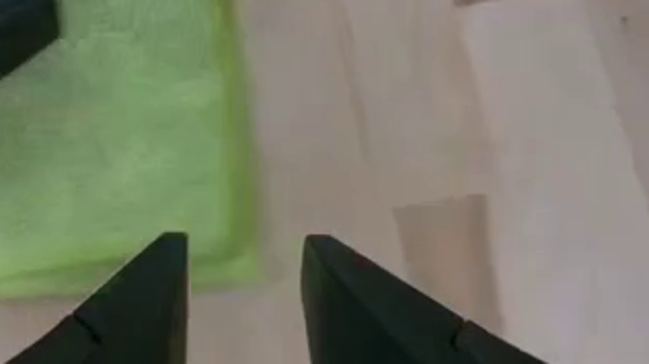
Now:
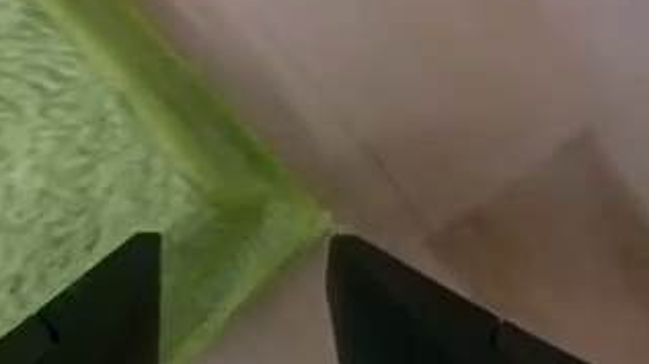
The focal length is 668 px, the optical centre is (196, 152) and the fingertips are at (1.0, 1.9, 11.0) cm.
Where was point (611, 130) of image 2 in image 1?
[492, 201]
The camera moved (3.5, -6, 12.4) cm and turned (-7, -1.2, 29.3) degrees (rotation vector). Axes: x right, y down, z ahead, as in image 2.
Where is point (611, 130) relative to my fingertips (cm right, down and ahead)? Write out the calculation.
Match in image 1: (492, 201)
Lens distortion: small
With the camera's turn undone = (492, 201) rotated by (7, 1.2, -29.3) degrees = (477, -35)
Disparity in y = -35 - 130 = -165 px
Pixels from centre = -35 - 152 = -187 px
Depth = (focal length * move down - pixels from centre * move ahead) / disparity = (668 * (-6) - (-187) * 12.4) / (-165) = (-4008 - (-2318.8)) / (-165) = -1689.2 / (-165) = 10.2 cm
Right of the camera = (x - centre x) * depth / focal length = (611 - 196) * 10.2 / 668 = 6.3 cm
Down from the camera = (y - centre y) * depth / focal length = (130 - 152) * 10.2 / 668 = -0.3 cm
From the fingertips = (right, down, depth) - fingertips = (6.3, -0.3, 10.2) - (1.0, 1.9, 11.0) = (5.3, -2.2, -0.8) cm
Would closing now pinch that exact spot? no
